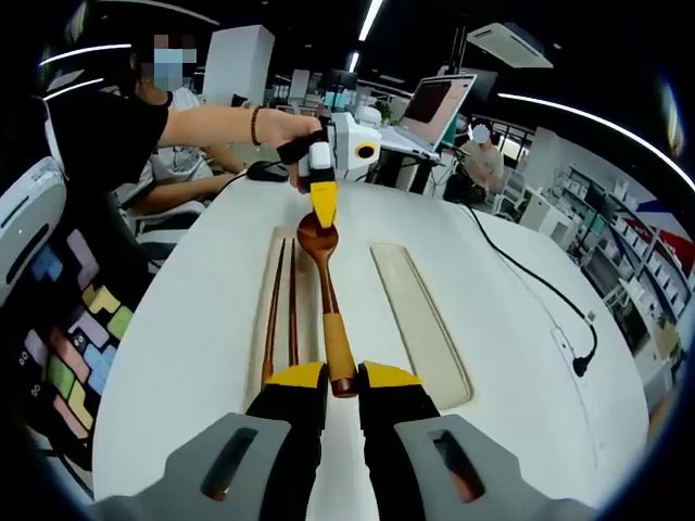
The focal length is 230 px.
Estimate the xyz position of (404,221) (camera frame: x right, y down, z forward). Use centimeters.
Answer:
(11.3, -7.2, 42.2)

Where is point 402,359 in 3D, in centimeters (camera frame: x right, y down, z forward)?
(5.3, 9.3, 19.5)

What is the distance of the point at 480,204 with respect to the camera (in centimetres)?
188.7

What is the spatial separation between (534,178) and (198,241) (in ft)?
19.221

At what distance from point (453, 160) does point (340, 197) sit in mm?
1755

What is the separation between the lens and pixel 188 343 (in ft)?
0.514

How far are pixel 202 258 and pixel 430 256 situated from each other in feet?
1.067

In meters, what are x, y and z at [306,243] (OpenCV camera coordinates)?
(-0.037, -0.016, 0.219)

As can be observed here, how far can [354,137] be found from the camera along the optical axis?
232 millimetres

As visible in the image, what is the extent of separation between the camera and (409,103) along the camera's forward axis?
2.150ft

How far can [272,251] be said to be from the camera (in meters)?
0.277

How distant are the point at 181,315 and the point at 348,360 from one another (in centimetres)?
16.8

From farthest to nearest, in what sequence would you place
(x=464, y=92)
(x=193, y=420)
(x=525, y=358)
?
(x=464, y=92)
(x=525, y=358)
(x=193, y=420)

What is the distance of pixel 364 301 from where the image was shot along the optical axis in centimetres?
24.5

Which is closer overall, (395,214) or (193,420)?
(193,420)

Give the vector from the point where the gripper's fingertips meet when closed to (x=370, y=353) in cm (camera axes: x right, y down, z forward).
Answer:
(1.2, 2.9, 6.7)

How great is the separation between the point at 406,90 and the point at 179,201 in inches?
210.13

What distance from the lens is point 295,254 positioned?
280 millimetres

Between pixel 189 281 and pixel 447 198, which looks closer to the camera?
pixel 189 281

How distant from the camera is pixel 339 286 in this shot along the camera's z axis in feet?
0.840

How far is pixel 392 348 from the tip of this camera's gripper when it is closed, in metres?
0.087

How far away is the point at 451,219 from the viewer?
1.621 ft

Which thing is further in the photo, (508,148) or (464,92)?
(508,148)

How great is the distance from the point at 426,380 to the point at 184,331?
0.226 metres

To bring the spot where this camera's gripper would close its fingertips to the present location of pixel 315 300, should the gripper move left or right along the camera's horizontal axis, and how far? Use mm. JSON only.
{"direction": "left", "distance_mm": 42}

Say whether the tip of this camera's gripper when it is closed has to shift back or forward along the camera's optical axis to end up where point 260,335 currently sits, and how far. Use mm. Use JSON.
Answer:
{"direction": "forward", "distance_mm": 57}

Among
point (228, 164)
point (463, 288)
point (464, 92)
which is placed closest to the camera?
point (463, 288)
